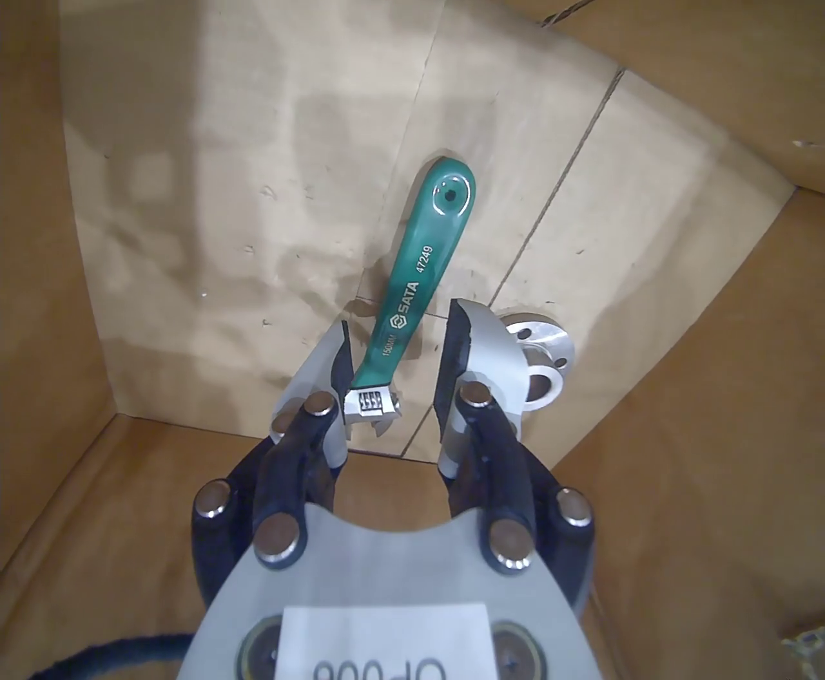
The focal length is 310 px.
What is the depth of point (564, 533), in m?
0.062
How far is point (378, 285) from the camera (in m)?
0.136
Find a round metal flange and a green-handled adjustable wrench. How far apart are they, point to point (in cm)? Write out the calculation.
Round metal flange: at (531, 329), depth ≈ 14.5 cm
Green-handled adjustable wrench: at (445, 199), depth ≈ 10.9 cm
Difference in the image plane ≈ 6.5 cm
Depth difference = 14.5 - 10.9 = 3.6 cm
Straight-line distance = sqrt(difference in the image plane^2 + depth difference^2) = sqrt(6.5^2 + 3.6^2) = 7.4 cm
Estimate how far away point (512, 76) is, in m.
0.096
